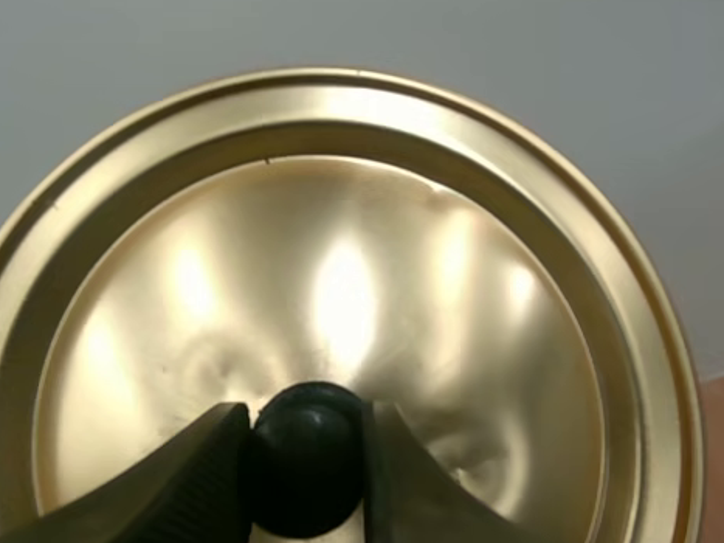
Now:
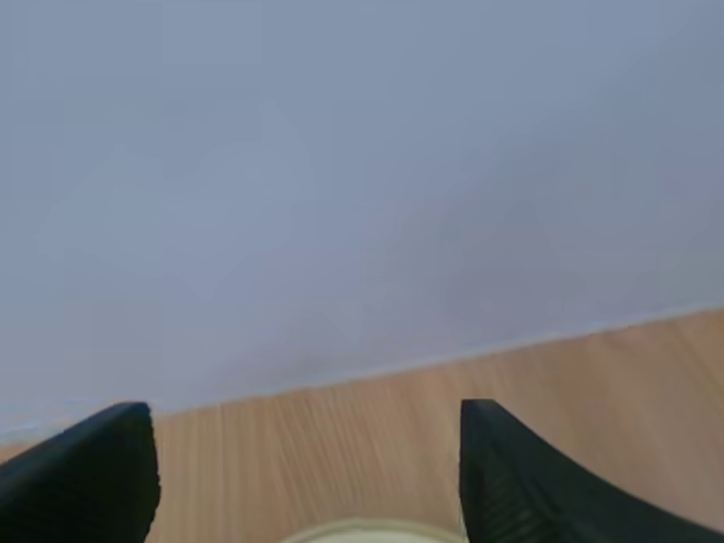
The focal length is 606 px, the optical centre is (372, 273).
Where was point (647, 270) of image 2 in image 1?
[706, 306]
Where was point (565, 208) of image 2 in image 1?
hidden
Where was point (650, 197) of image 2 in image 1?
[690, 249]
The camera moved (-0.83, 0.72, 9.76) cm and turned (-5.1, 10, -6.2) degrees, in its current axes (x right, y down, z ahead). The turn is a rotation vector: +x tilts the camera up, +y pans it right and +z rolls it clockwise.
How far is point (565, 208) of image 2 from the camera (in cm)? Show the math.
Same point in image 1: hidden, so can't triangulate
Depth by eye ≈ 30.5 cm
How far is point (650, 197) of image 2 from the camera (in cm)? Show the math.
Same point in image 1: (690, 249)
Lens distortion: small
With the camera's turn undone = (690, 249) rotated by (5.1, -10, 6.2) degrees = (570, 225)
Disparity in x = 570 - 650 = -80 px
Pixels from centre = 570 - 372 = 198 px
Depth = (focal length × move right - pixels from centre × move ahead) / disparity = (606 × (-0.83) - 198 × 9.76) / (-80) = (-502.98 - 1932.48) / (-80) = -2435.46 / (-80) = 30.4 cm
